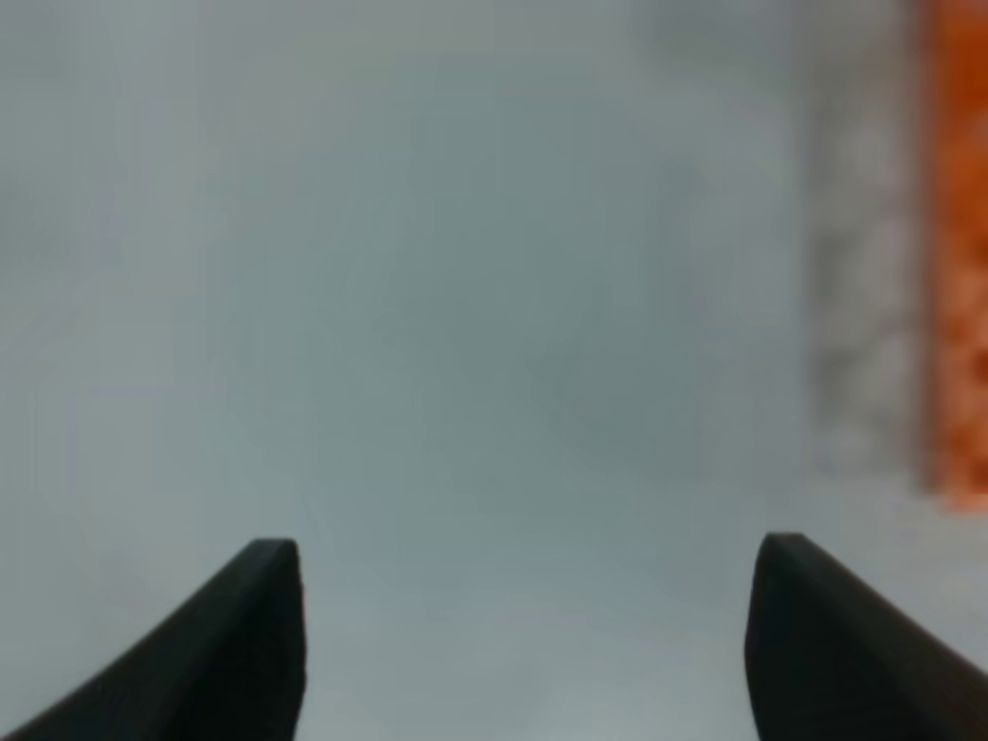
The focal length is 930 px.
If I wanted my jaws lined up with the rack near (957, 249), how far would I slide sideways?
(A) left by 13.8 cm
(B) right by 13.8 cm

B

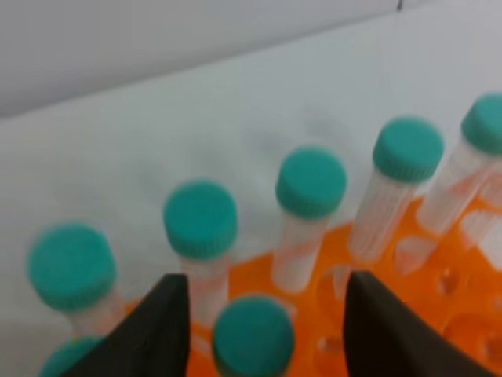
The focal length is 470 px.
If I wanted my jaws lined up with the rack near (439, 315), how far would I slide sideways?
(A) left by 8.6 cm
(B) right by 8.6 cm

B

